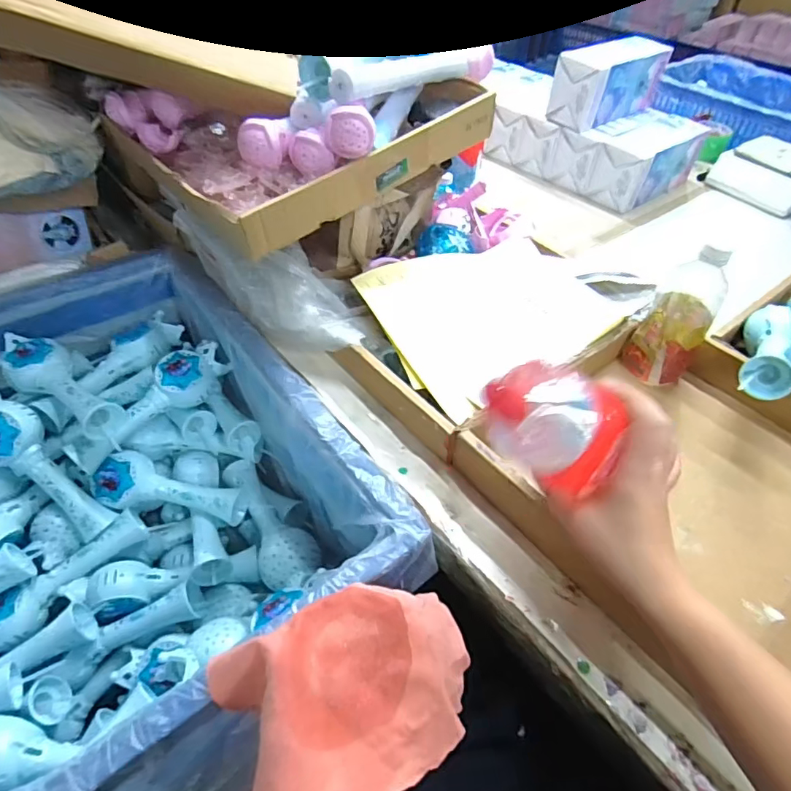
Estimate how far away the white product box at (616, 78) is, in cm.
99.4
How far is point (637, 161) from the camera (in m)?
0.96
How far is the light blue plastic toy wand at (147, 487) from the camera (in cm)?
69.4
